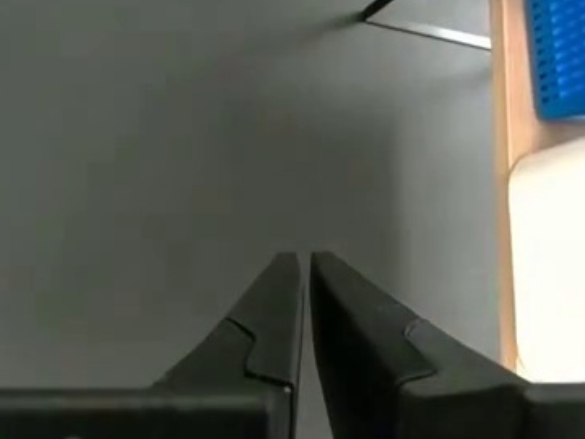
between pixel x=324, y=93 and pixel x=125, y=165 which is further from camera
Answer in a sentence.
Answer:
Of the two, pixel x=324, y=93 and pixel x=125, y=165, the farther is pixel x=324, y=93.
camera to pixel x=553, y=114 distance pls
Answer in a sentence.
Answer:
The depth at pixel x=553, y=114 is 30.2 centimetres.
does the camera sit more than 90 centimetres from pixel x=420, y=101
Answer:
No
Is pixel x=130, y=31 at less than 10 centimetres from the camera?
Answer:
No
